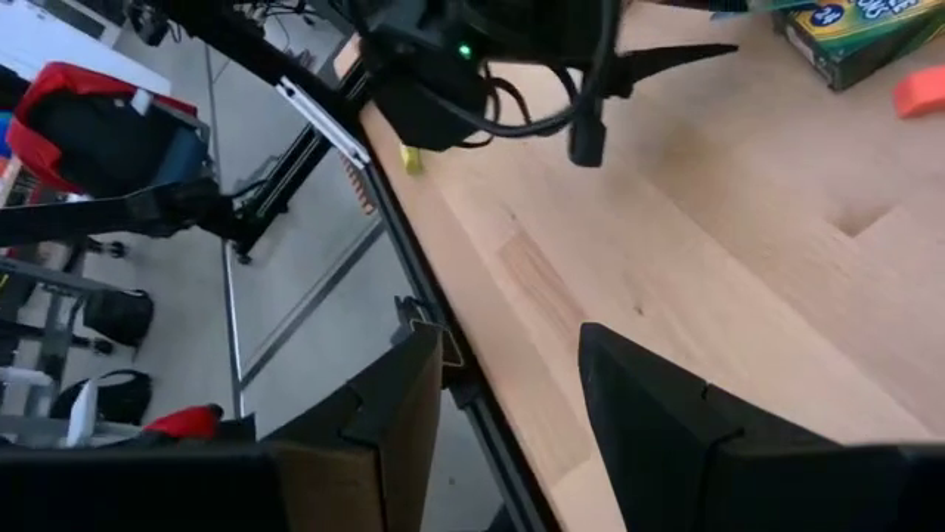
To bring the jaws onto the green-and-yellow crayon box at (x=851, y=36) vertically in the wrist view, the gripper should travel 3.2 inches up.
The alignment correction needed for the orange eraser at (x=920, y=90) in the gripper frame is 8.8 inches to the right and 2.0 inches up.
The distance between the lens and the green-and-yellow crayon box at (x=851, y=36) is 10.4 inches.
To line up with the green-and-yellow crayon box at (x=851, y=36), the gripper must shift right.
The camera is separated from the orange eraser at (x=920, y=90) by 9.8 inches.
